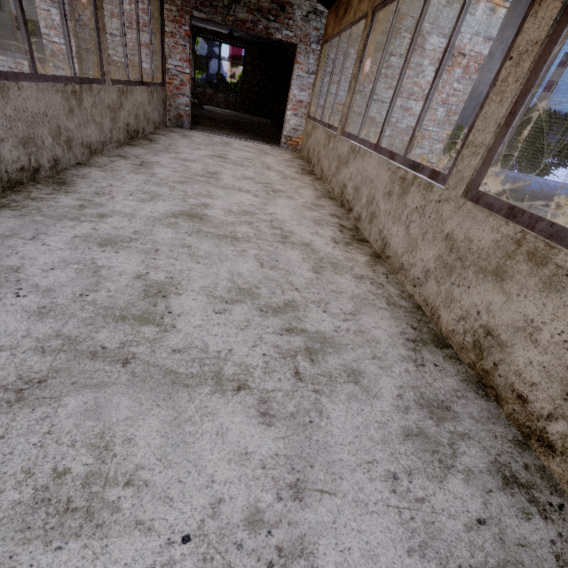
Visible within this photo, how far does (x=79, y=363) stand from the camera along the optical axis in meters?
1.24

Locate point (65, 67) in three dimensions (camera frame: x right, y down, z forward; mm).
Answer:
(-4781, -4723, 6207)

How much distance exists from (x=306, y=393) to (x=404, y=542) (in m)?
0.60

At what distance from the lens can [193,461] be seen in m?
1.01

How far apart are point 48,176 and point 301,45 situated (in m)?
6.34

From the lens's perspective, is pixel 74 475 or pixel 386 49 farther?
pixel 386 49

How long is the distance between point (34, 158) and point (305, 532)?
12.0 feet

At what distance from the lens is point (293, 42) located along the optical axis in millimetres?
6484

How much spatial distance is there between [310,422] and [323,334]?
1.92ft

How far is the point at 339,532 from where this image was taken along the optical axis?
92 cm

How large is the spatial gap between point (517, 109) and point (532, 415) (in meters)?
1.64

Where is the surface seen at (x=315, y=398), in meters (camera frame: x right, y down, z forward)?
(0.15, 0.53, 1.33)

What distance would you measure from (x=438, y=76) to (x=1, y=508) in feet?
11.5

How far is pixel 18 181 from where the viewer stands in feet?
8.43

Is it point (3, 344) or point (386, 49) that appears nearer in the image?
point (3, 344)

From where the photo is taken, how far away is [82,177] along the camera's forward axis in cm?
306

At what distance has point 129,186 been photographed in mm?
3115

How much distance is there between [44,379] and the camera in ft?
3.77

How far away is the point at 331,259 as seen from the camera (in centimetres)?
258

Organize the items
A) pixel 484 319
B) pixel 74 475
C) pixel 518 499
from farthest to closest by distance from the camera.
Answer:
pixel 484 319 → pixel 518 499 → pixel 74 475

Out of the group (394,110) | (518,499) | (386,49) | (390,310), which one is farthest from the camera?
(394,110)

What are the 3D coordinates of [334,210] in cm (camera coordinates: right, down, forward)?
(68, -99, 386)

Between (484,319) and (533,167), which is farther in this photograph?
(533,167)
